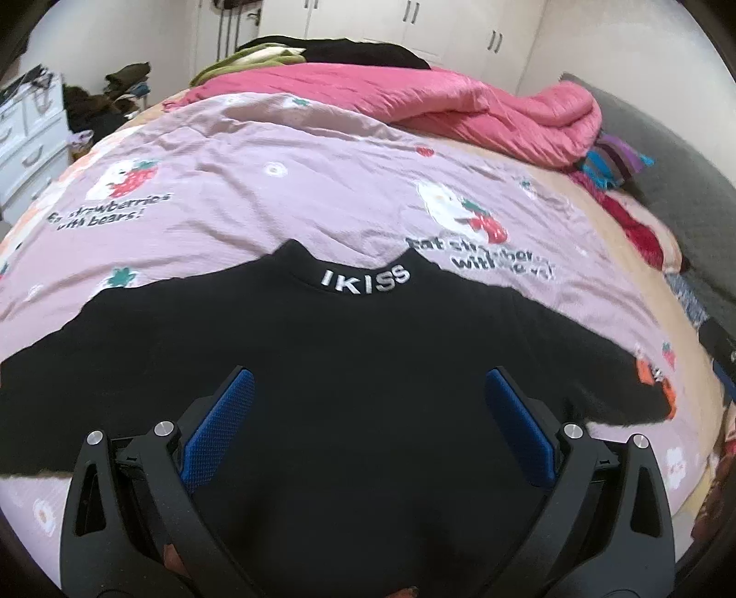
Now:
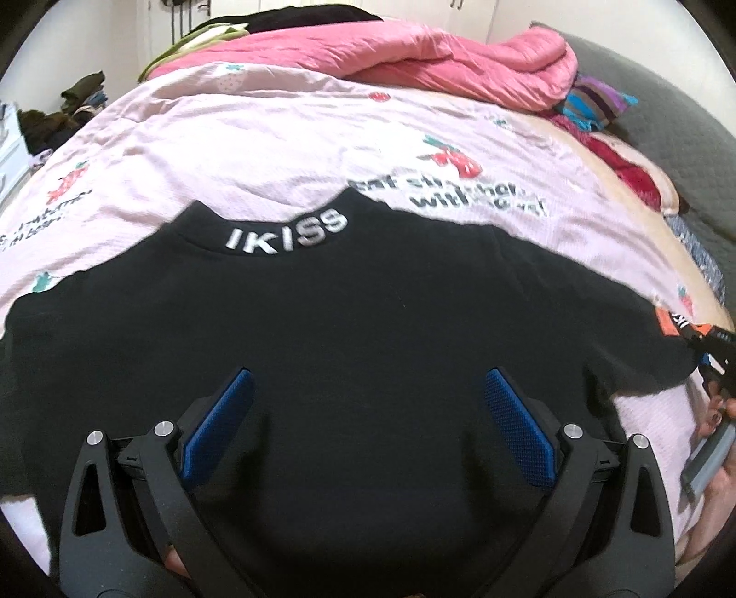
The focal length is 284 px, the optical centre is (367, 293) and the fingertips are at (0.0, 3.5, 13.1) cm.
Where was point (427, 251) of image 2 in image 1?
[465, 306]
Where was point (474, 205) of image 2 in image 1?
[499, 269]
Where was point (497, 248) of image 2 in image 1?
[513, 306]
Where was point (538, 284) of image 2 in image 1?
[539, 337]
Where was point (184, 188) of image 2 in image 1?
[273, 222]
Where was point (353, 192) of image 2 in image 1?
[413, 252]
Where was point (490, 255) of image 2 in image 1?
[507, 311]
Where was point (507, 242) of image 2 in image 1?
[520, 302]
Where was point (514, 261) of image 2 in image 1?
[524, 317]
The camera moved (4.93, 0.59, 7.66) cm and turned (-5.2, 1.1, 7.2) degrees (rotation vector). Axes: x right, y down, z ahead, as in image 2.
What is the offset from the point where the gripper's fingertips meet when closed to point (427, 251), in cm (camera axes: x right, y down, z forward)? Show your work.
Match in image 1: (465, 306)
Lens distortion: too large to triangulate
Estimated depth: about 20.1 cm
Right of the camera = (x - centre x) * depth / focal length = (427 - 367) * 20.1 / 284 = 4.2 cm
Down from the camera = (y - centre y) * depth / focal length = (251 - 293) * 20.1 / 284 = -3.0 cm
From the fingertips = (right, down, depth) - fingertips = (4.2, -3.0, 20.1) - (0.0, 3.5, 13.1) = (4.2, -6.5, 7.0) cm
Between the fingers? no
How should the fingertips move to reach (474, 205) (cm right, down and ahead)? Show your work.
Match in image 1: (499, 269)
Lens distortion: too large to triangulate
Estimated depth: about 26.4 cm
Right of the camera: about 10.9 cm
Down from the camera: about -8.9 cm
From the fingertips = (right, down, depth) - fingertips = (10.9, -8.9, 26.4) - (0.0, 3.5, 13.1) = (10.9, -12.4, 13.3) cm
Between the fingers? no
